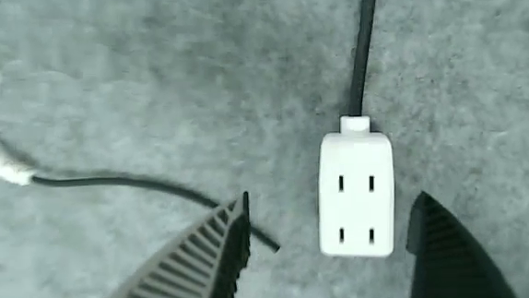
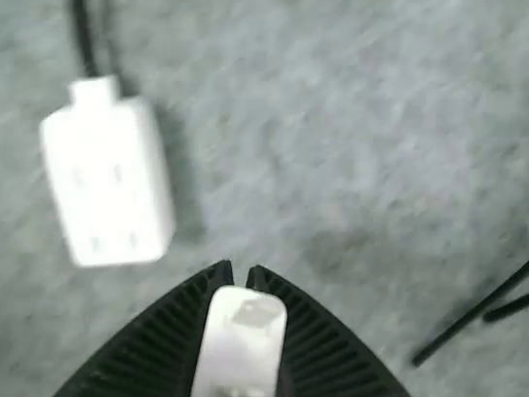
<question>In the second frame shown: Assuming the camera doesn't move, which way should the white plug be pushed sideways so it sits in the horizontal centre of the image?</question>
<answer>right</answer>
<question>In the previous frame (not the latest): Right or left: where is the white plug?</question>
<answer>right</answer>
